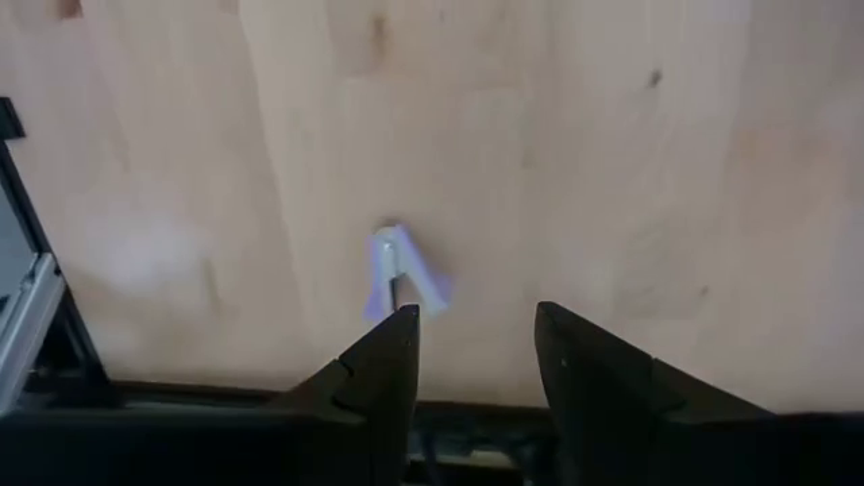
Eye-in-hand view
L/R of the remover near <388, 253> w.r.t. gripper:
left
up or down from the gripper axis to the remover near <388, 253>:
down
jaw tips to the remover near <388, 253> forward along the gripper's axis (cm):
13.4
